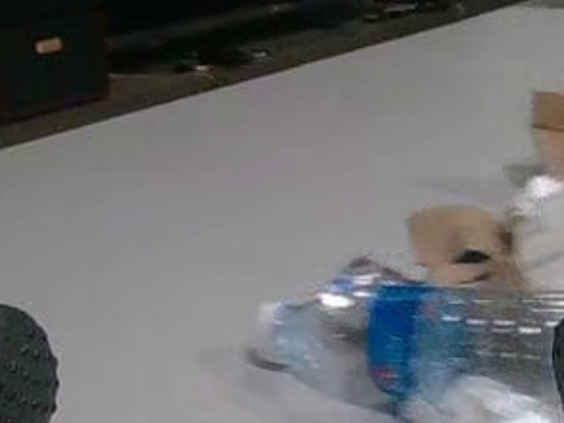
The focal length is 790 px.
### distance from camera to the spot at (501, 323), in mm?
342 mm

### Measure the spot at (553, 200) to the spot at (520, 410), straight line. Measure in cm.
18.9 cm

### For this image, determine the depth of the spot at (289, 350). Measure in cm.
37.5 cm

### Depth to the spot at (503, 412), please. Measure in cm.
29.5 cm

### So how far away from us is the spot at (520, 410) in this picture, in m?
0.295 m

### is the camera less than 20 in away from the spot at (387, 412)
Yes

